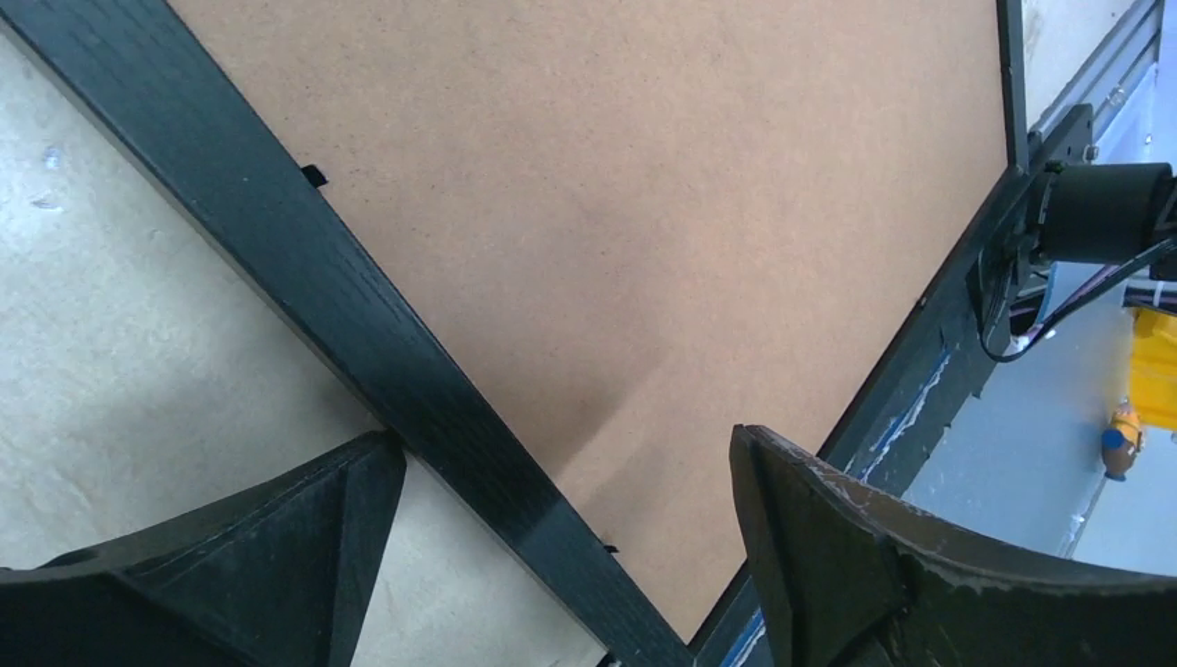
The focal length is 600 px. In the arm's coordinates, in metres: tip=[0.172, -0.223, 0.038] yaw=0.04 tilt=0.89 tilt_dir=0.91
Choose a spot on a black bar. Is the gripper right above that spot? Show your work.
Black bar: pixel (120, 49)
Going straight down, the gripper lands at: (548, 431)
Gap right in the image ≈ -0.079 m
Gap up in the image ≈ 0.077 m
Image right, in the arm's axes = (cos(yaw), sin(yaw)) = (cos(0.04), sin(0.04)) = (0.999, 0.040)
Image up, in the arm's axes = (-sin(yaw), cos(yaw)) = (-0.040, 0.999)
Move = gap right × image right + gap up × image up = -0.079 × (0.999, 0.040) + 0.077 × (-0.040, 0.999) = (-0.082, 0.074) m
Goal = tip + move = (0.172, -0.223) + (-0.082, 0.074) = (0.090, -0.149) m
Length of the move = √((-0.082)² + 0.074²) = 0.110 m
Lined up (within 0.02 m)? 0.110 ≥ 0.02, so no
